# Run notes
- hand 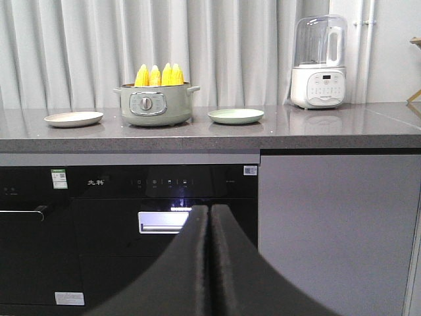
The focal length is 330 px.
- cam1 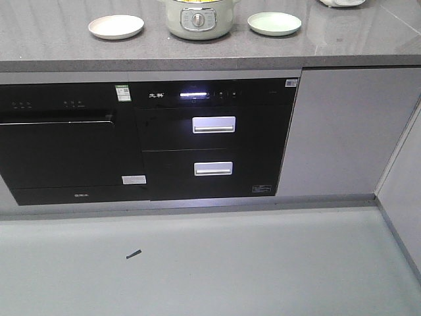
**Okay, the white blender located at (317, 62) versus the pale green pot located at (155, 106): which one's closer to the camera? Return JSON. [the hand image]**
{"result": "pale green pot"}

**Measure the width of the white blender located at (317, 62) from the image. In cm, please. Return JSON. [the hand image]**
{"result_cm": 22.5}

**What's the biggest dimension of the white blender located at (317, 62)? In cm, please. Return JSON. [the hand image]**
{"result_cm": 35.9}

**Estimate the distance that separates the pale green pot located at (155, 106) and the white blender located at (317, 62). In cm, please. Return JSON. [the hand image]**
{"result_cm": 72.8}

